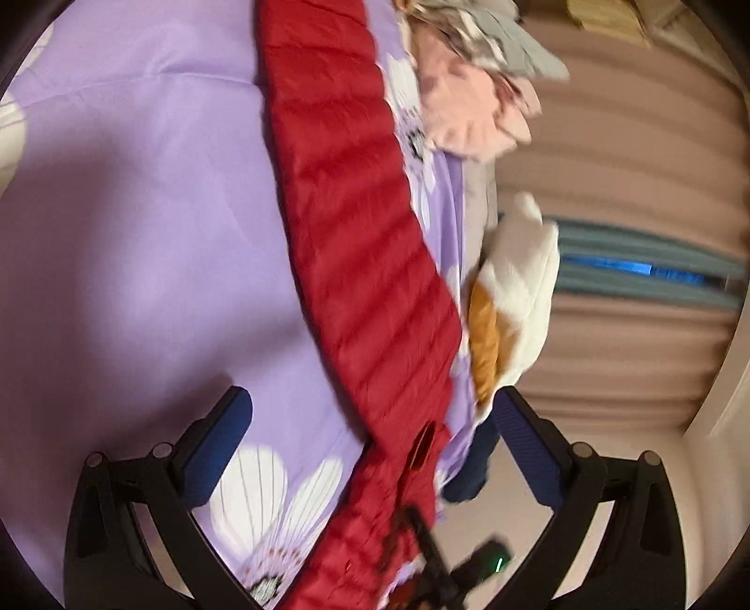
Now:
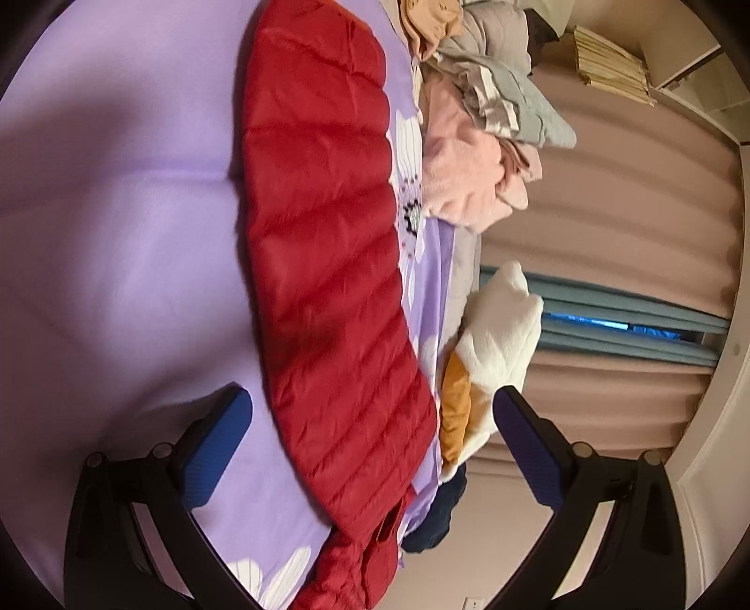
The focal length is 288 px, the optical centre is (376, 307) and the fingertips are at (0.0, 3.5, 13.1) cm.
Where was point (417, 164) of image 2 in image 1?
[415, 98]
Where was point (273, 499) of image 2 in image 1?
[298, 382]
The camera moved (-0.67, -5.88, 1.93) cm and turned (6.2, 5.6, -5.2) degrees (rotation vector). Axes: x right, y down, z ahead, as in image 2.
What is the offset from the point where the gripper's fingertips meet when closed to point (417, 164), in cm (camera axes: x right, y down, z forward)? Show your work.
In image 1: (415, 98)
Lens distortion: too large to triangulate
Depth by eye ~ 30.4 cm
Right of the camera ~ 4.8 cm
Down from the camera ~ -16.6 cm
From the fingertips = (right, down, depth) - fingertips = (4.8, -16.6, 30.4) - (0.0, 3.5, 13.1) = (4.8, -20.1, 17.3) cm
Between the fingers? no
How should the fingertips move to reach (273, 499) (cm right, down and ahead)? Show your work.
In image 1: (298, 382)
Lens distortion: too large to triangulate
Depth by eye ~ 14.1 cm
Right of the camera ~ -6.4 cm
Down from the camera ~ 12.0 cm
From the fingertips = (right, down, depth) - fingertips = (-6.4, 12.0, 14.1) - (0.0, 3.5, 13.1) = (-6.4, 8.5, 1.0) cm
Between the fingers? no
